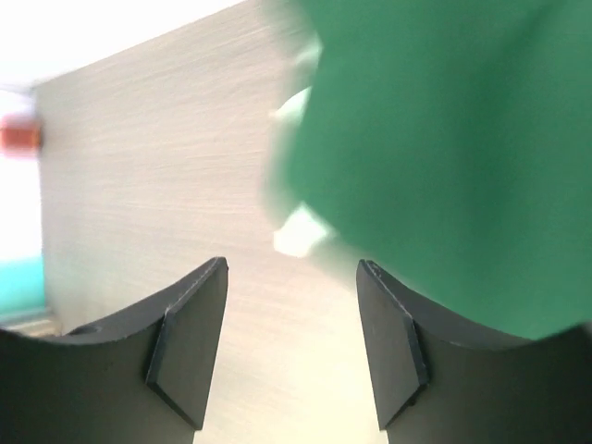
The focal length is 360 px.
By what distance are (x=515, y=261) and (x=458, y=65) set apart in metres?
0.121

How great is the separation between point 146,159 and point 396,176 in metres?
0.363

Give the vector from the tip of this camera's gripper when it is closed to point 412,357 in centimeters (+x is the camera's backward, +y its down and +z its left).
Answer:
(7.2, 1.1, -2.7)

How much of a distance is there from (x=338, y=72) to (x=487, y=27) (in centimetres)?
9.5

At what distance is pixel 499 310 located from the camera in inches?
8.53

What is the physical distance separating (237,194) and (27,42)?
13.13 inches

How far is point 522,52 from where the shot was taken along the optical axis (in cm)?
20.1

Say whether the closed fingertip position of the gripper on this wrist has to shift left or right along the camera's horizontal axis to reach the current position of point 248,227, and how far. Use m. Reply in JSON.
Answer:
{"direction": "left", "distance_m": 0.048}

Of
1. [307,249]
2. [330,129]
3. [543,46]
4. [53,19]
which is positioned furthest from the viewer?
[53,19]

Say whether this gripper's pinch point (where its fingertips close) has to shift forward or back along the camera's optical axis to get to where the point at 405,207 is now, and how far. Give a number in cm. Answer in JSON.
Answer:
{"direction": "forward", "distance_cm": 8.9}

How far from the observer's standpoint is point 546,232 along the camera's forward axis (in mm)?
203

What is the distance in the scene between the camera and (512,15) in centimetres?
19.9

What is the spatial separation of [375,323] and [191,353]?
5.6 centimetres

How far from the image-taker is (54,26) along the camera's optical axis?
15.74 inches

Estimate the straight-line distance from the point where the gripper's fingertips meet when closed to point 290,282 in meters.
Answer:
0.206

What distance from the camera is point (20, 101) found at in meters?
0.707

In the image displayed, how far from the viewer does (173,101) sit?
0.437 m

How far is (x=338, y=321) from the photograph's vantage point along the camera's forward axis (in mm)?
323

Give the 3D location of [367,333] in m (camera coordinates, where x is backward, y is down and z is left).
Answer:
(-0.126, 0.039, -0.024)

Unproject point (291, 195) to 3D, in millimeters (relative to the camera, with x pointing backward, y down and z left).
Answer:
(-289, -21, 4)

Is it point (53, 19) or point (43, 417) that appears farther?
point (53, 19)

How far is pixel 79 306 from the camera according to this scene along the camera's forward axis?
2.127ft

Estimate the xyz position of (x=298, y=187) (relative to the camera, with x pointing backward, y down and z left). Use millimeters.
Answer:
(-284, -27, -1)

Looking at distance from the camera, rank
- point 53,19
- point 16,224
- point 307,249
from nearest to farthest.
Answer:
point 307,249 → point 53,19 → point 16,224

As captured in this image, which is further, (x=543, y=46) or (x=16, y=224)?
(x=16, y=224)

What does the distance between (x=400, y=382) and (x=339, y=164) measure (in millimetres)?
193
